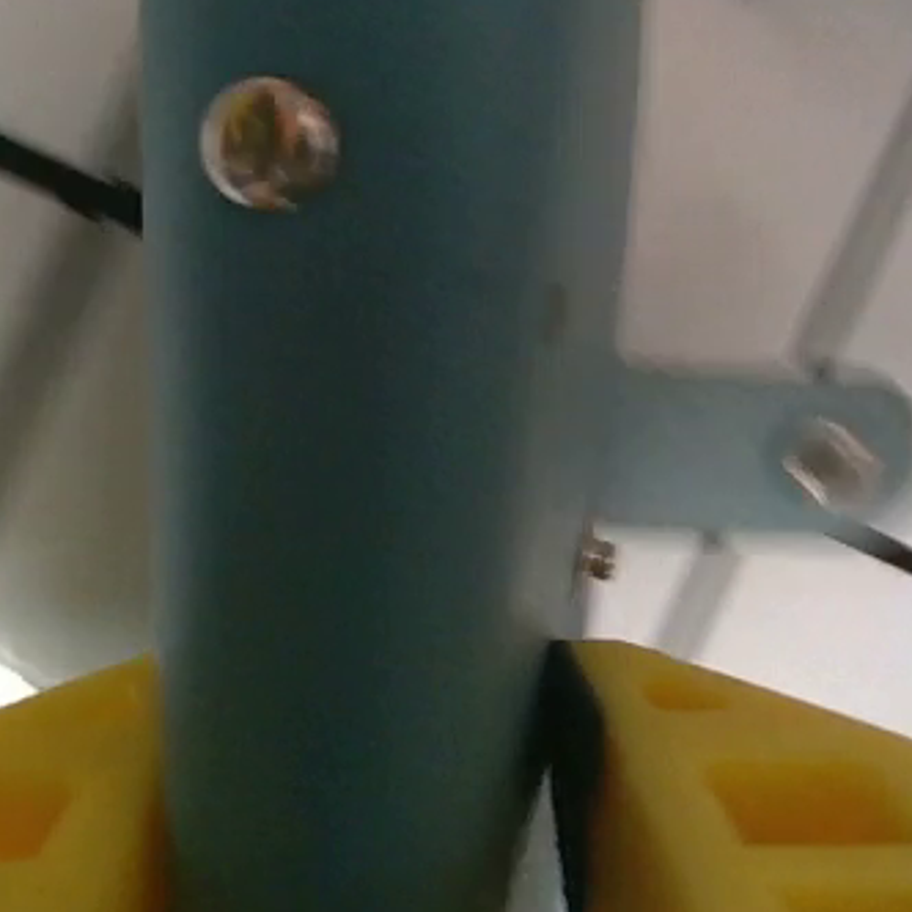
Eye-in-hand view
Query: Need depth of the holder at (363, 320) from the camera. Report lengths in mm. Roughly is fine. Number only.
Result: 59
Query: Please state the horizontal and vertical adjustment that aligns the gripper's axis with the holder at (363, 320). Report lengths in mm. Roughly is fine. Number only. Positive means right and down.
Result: [-2, -45]
